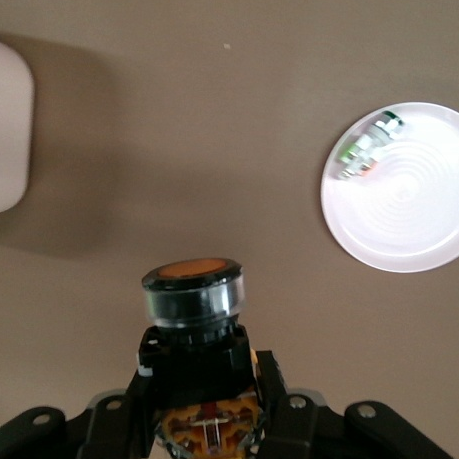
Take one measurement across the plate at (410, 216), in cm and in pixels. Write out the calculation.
True span ≈ 18.4 cm
Edge pixels: (410, 103), (410, 271)
Span in the image = 271 - 103 = 168 px
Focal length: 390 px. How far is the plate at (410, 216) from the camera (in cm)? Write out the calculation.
Depth = focal length * true span / span in the image = 390 * 18.4 / 168 = 42.7 cm
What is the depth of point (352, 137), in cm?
41.2
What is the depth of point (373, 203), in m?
0.44
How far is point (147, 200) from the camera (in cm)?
46.9
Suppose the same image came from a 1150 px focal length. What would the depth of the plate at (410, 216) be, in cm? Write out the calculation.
Depth = focal length * true span / span in the image = 1150 * 18.4 / 168 = 126.0 cm
